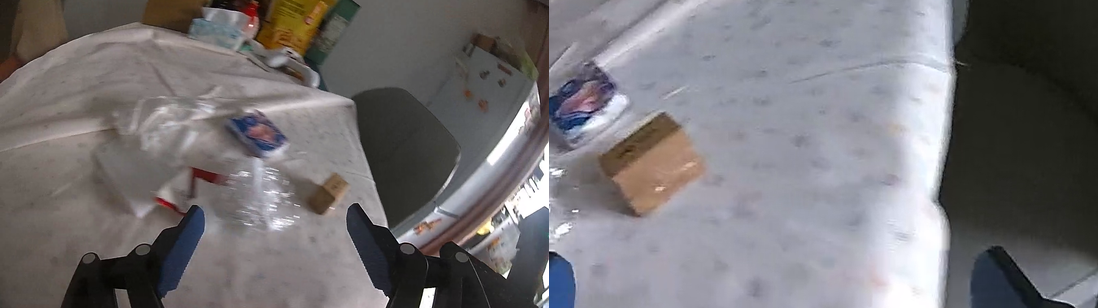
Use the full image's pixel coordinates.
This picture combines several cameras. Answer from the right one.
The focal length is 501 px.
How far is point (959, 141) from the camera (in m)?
0.594
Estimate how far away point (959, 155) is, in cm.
57.8
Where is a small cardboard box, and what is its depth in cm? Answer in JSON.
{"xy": [652, 162], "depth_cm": 24.8}
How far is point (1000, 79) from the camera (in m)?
0.649
